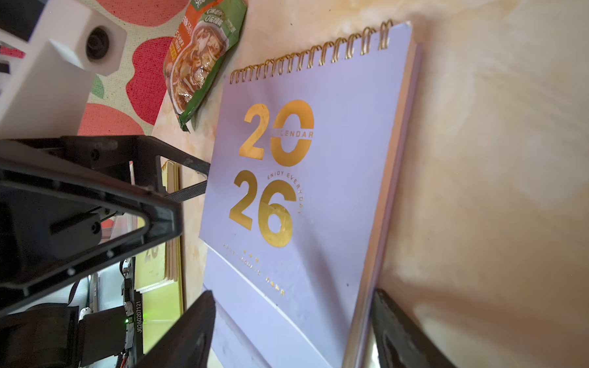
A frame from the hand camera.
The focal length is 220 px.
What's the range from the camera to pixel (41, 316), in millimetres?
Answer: about 288 mm
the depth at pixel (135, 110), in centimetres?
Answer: about 42.9 cm
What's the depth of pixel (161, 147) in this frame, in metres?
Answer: about 0.162 m
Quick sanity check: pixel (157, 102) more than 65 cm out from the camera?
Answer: no
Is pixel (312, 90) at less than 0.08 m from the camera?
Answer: no
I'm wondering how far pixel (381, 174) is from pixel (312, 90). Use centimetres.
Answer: about 6.1 cm
